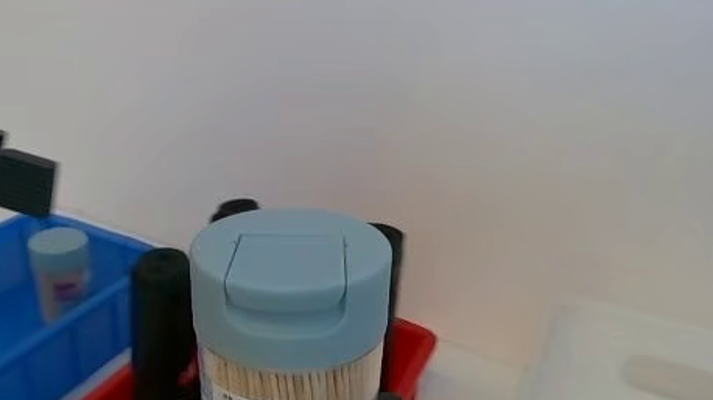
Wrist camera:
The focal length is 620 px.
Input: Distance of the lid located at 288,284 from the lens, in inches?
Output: That's 4.9 inches.
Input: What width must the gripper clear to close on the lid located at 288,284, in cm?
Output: Probably around 4.3 centimetres.
